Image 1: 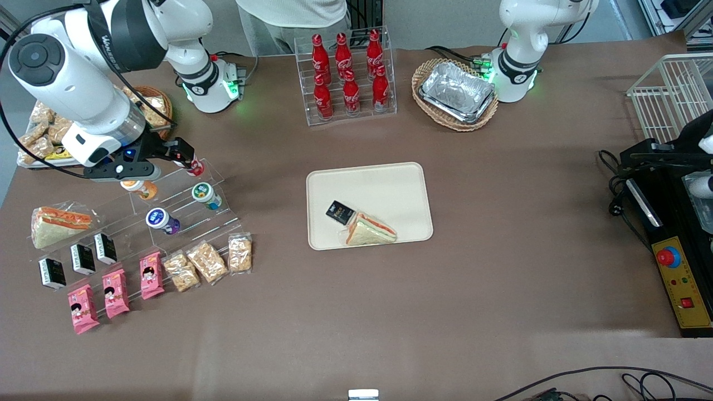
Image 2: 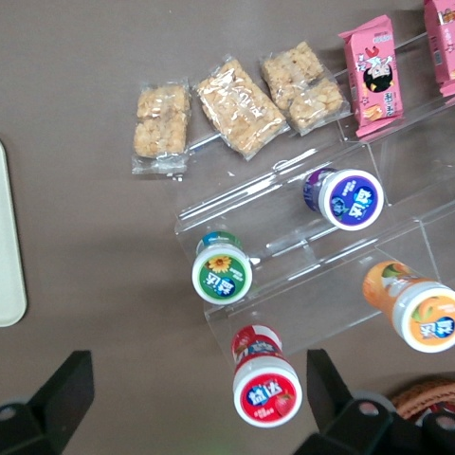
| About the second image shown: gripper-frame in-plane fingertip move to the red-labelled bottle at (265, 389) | right: 4.1 centimeters, down: 9.0 centimeters |
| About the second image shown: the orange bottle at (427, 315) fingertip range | 20.9 centimeters |
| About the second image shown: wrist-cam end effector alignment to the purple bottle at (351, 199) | right: 12.0 centimeters, up: 5.6 centimeters |
